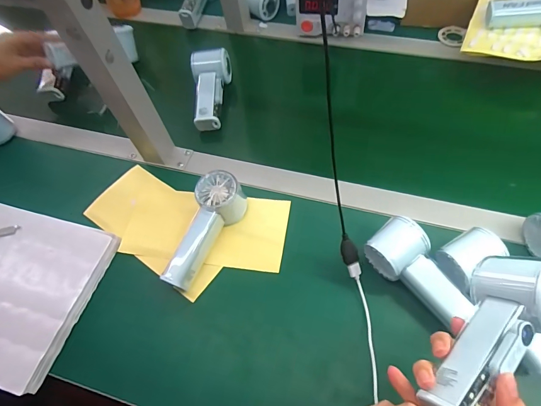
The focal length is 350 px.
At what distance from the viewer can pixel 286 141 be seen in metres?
1.003

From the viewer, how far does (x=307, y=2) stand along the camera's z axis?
629mm

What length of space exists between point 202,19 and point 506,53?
57.6cm

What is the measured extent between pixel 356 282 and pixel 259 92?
2.048 ft

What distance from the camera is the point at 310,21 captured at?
2.172 ft

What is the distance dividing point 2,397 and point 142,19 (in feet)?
2.586

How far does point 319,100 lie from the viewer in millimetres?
862

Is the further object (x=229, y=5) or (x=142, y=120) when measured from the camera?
(x=229, y=5)

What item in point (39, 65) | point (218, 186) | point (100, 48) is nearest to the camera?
point (100, 48)

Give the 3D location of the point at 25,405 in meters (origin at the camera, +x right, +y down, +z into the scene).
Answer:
(-0.415, 0.345, 0.628)

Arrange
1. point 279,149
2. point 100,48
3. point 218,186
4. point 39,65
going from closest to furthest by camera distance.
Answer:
point 100,48, point 218,186, point 39,65, point 279,149

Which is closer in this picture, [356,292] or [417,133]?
[356,292]

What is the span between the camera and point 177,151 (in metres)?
0.563

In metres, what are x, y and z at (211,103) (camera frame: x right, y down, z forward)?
(-0.095, -0.164, 0.588)

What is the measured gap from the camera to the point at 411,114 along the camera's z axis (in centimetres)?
86.1

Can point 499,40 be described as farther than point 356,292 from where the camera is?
Yes

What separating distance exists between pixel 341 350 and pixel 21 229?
452mm

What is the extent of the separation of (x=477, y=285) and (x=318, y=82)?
636mm

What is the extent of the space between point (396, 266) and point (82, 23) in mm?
412

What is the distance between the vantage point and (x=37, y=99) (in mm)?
673

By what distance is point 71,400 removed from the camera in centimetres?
70.9

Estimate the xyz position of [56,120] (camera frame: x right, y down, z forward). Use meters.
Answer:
(-0.413, -0.161, 0.713)

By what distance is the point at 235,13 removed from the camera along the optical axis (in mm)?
698
